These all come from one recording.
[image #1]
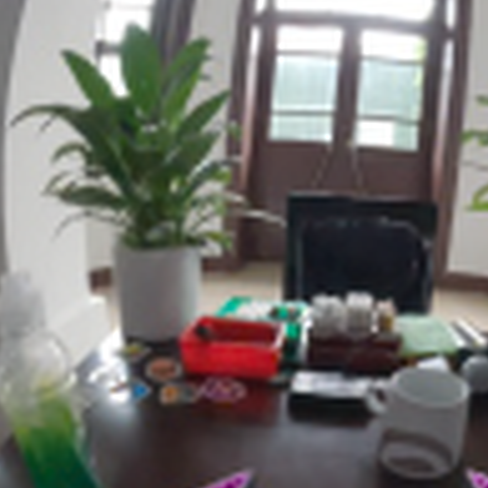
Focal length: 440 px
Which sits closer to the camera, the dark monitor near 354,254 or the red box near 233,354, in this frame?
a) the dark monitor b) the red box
b

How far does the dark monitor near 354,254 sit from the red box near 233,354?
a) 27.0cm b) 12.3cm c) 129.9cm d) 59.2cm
d

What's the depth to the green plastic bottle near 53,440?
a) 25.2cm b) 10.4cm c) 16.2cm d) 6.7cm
a

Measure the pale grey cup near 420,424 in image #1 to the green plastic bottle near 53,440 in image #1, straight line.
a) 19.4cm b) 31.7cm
b

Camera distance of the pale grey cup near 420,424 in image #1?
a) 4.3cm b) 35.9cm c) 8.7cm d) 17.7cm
b

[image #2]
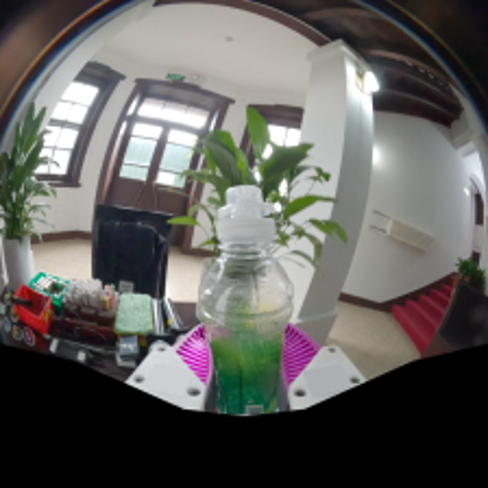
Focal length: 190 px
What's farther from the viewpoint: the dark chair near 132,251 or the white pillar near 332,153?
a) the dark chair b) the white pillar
b

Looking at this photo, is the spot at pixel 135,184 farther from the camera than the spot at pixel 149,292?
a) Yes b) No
a

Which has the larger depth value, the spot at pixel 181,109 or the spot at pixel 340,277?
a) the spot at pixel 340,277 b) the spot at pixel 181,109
b

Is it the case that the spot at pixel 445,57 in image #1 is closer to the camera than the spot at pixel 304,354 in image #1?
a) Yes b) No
b

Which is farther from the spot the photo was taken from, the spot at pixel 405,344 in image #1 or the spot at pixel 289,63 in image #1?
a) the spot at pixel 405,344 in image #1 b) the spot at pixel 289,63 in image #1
b

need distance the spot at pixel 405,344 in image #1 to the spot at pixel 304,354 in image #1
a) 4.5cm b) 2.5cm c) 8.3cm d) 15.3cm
d

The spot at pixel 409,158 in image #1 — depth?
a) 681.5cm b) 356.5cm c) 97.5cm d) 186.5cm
b

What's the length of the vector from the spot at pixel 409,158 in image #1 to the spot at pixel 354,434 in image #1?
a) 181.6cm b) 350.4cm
b

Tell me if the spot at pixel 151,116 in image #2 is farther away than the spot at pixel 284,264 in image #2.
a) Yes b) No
a

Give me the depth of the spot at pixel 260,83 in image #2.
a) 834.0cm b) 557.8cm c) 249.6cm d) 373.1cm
c

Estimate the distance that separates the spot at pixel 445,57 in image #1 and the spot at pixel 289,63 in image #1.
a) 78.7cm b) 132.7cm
b

